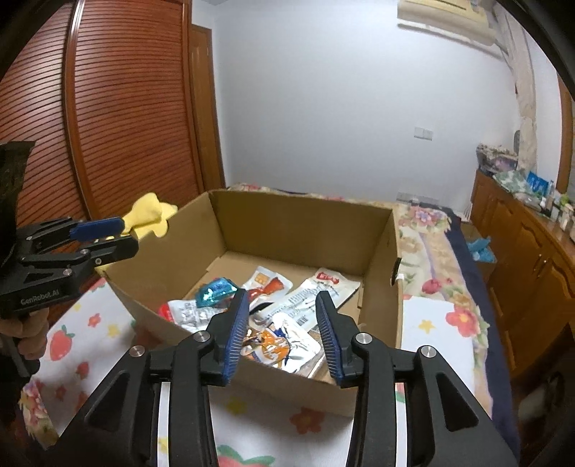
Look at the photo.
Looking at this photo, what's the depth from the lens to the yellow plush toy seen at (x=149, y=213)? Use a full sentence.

The camera is separated from the yellow plush toy seen at (x=149, y=213) by 26.1in.

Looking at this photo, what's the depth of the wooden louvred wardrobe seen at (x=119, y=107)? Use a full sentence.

The camera is separated from the wooden louvred wardrobe seen at (x=119, y=107) by 24.5in.

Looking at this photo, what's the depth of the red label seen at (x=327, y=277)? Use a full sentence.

The camera is separated from the red label seen at (x=327, y=277) by 13.2in.

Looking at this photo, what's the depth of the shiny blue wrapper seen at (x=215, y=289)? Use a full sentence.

The camera is separated from the shiny blue wrapper seen at (x=215, y=289) by 10.7in.

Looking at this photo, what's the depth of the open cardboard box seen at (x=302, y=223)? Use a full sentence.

The camera is separated from the open cardboard box seen at (x=302, y=223) by 13.2in.

